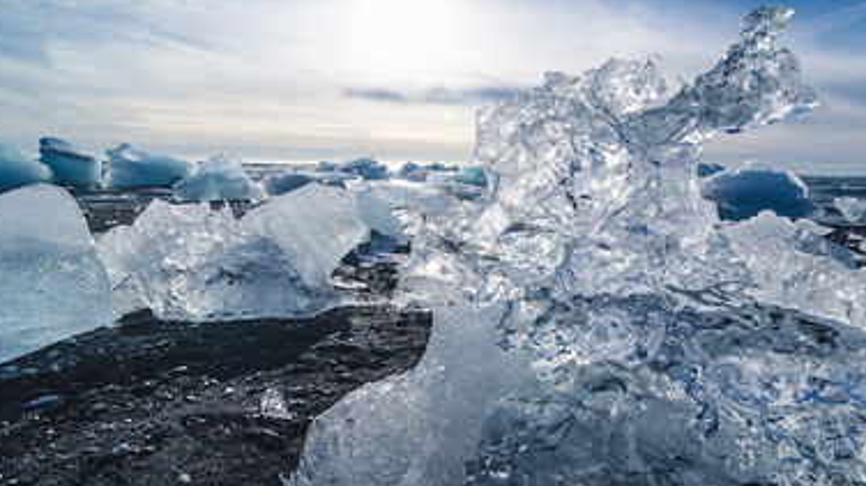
depth at the glacier ice shard located at (233, 256) ... 7.5 feet
camera-to-spot at pixel (740, 353) distance ... 4.7 feet
the spot at pixel (848, 418) camera depth ... 4.4 feet
depth of the spot at pixel (579, 268) ... 5.3 feet
range to the spot at pixel (696, 321) ... 4.9 feet
